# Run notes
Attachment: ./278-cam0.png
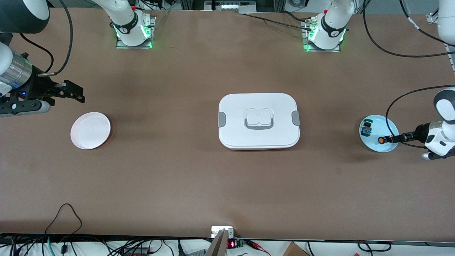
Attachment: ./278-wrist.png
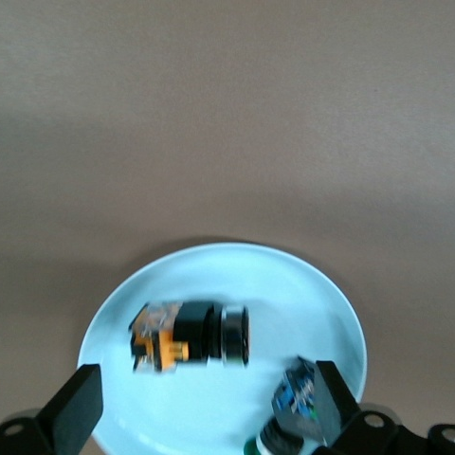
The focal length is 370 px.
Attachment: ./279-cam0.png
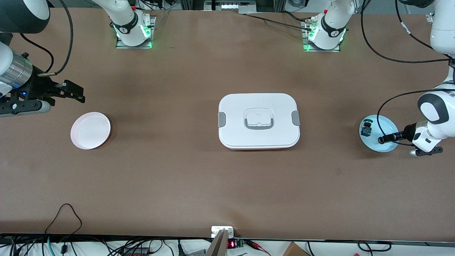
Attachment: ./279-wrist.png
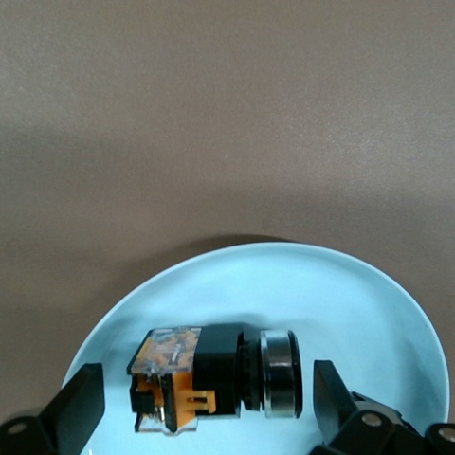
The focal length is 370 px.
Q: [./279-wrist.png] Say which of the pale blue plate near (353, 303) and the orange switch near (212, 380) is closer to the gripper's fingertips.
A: the orange switch
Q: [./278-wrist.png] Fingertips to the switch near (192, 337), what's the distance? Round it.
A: 0.04 m
